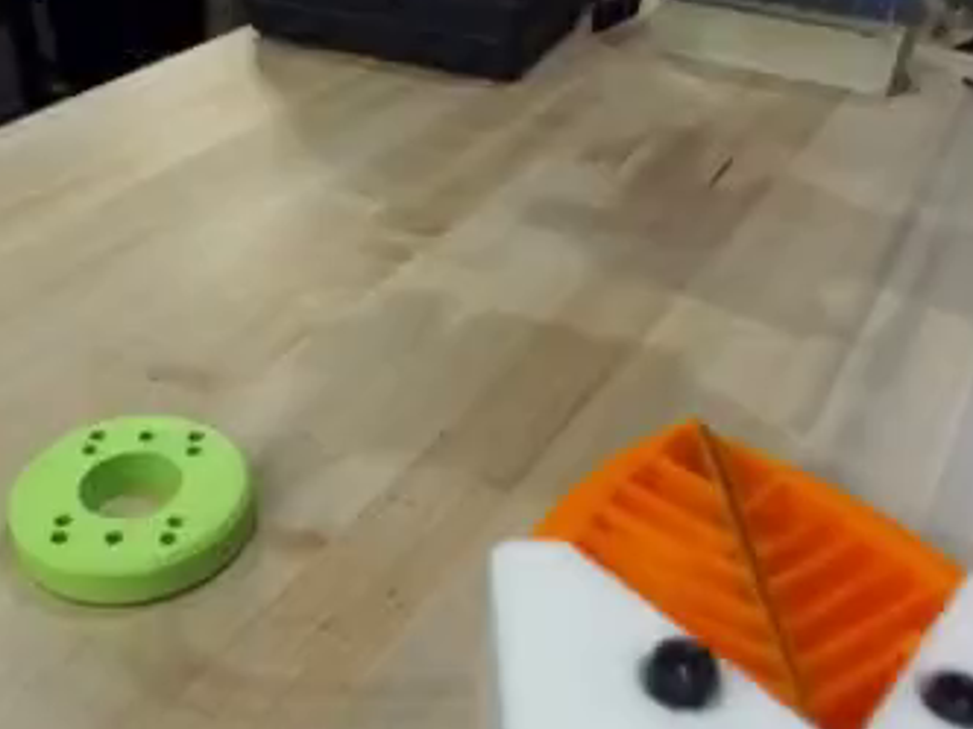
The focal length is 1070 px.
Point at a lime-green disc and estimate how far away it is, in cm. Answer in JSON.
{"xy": [109, 557], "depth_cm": 37.1}
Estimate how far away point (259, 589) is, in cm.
38.7
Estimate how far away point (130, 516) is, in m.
0.407
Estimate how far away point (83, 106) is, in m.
0.735
